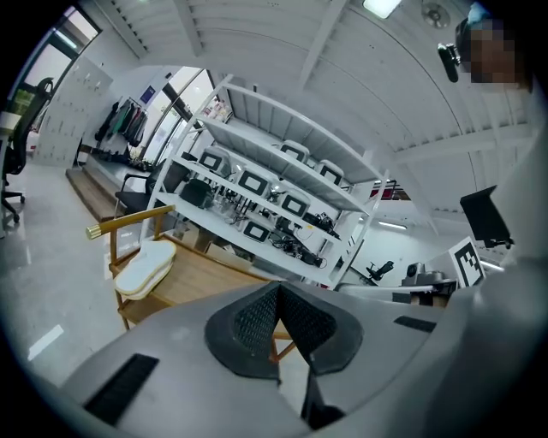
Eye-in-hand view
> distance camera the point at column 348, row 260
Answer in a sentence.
The point at column 348, row 260 lies at roughly 1.18 metres from the camera.
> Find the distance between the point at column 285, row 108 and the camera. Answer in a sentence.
In camera coordinates, the point at column 285, row 108 has a depth of 0.94 metres.
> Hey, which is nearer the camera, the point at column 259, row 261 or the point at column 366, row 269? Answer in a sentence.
Depth-wise, of the point at column 259, row 261 and the point at column 366, row 269, the nearer is the point at column 259, row 261.
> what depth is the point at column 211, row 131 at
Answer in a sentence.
Relative to the camera, the point at column 211, row 131 sits at a depth of 1.14 metres.
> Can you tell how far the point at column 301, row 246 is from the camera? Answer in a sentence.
Along the camera's viewing axis, the point at column 301, row 246 is 1.45 metres out.
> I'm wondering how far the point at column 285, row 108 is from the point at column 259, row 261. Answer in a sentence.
The direct distance between the point at column 259, row 261 and the point at column 285, row 108 works out to 1.75 metres.
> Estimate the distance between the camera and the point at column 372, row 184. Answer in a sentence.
The image puts the point at column 372, row 184 at a depth of 1.59 metres.
